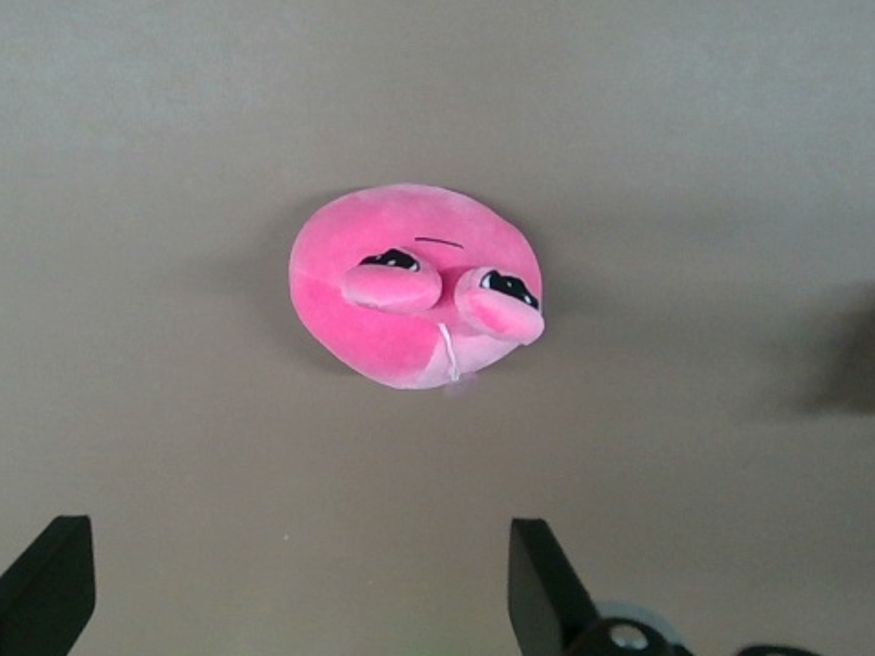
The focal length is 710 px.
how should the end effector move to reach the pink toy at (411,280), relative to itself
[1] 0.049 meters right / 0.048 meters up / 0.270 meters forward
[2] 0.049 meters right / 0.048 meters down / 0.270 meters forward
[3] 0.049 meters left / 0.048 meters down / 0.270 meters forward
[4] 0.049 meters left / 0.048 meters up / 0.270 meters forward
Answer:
[1] 0.049 meters right / 0.048 meters up / 0.270 meters forward
